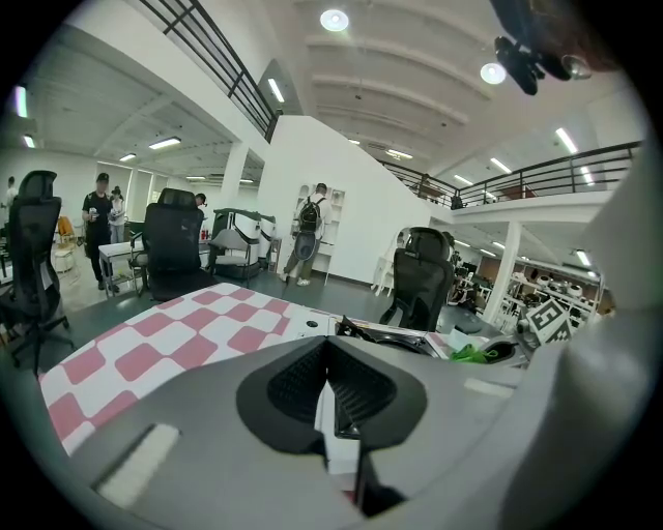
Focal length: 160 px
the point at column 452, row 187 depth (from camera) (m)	4.39
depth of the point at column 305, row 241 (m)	2.37
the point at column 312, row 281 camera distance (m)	3.09
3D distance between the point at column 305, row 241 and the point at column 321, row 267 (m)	1.17
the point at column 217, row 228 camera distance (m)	2.04
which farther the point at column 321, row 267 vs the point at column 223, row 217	point at column 321, row 267
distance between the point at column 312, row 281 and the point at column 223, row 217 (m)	1.94
